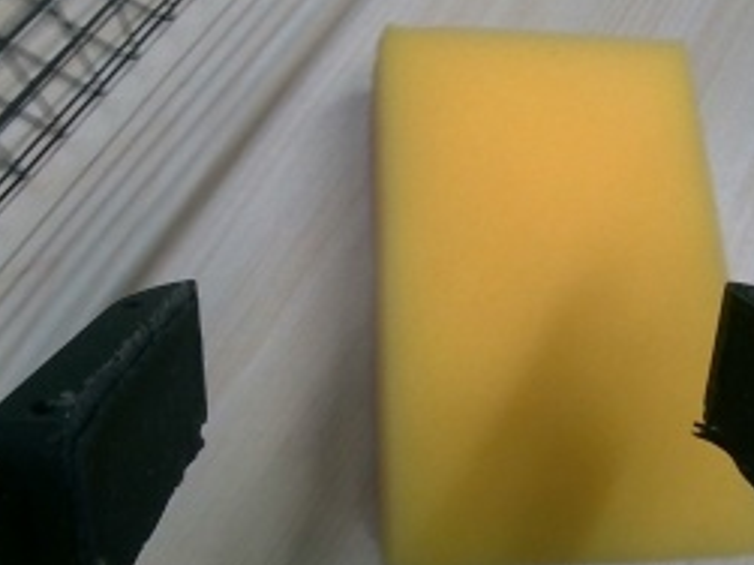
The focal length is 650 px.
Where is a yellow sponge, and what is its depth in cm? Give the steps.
Position in the image: (551, 250)
Endpoints: (564, 38), (579, 564)
Size in the image = √((579 - 564)² + (564 - 38)²) = 526 px
Actual size ≈ 10.9 cm
Depth = focal length · actual size / size in the image = 650 · 10.9 / 526 = 13.5 cm
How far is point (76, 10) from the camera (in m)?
0.163
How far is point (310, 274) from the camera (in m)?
0.152
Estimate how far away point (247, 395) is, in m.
0.143
